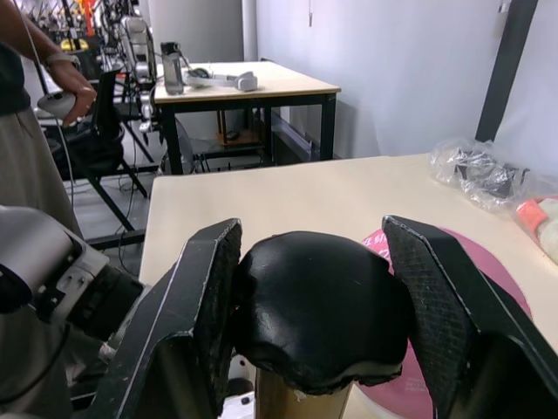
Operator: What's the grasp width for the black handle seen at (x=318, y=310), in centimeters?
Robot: 4.0 centimeters.
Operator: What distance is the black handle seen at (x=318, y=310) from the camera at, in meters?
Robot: 0.070 meters.
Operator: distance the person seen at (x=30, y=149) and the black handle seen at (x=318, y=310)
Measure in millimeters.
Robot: 895 millimeters.
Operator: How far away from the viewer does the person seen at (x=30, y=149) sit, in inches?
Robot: 29.7 inches.
